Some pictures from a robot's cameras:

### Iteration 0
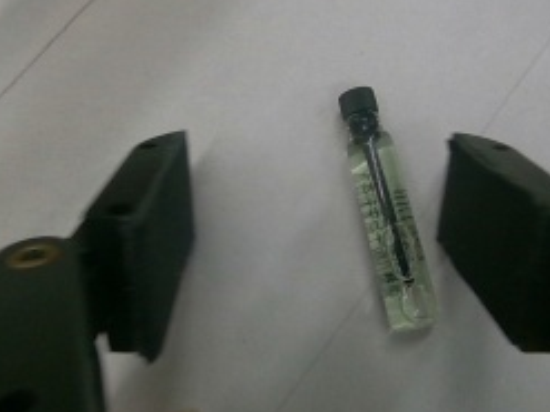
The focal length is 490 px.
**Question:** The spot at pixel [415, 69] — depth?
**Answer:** 11.5 centimeters

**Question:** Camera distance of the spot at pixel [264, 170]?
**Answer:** 11.0 centimeters

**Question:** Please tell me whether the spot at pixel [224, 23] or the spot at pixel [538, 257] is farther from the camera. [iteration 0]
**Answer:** The spot at pixel [224, 23]


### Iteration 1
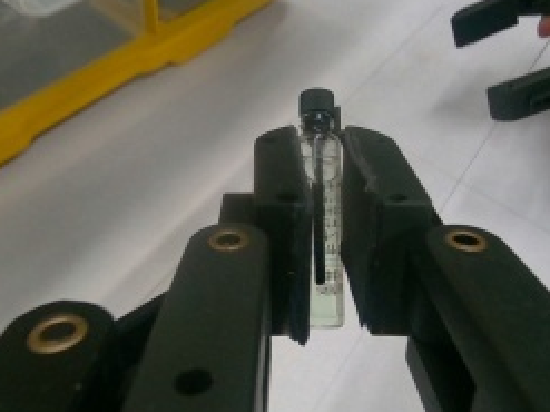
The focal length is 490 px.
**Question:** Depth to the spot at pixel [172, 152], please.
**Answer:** 28.7 centimeters

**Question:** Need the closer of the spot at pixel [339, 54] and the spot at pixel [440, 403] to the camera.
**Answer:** The spot at pixel [440, 403]

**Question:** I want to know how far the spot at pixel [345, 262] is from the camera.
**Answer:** 9.8 centimeters

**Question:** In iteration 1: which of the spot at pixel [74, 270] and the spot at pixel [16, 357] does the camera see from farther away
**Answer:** The spot at pixel [74, 270]

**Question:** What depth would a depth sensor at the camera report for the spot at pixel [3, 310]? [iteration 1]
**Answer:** 21.8 centimeters

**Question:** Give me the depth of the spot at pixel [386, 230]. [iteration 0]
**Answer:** 10.1 centimeters

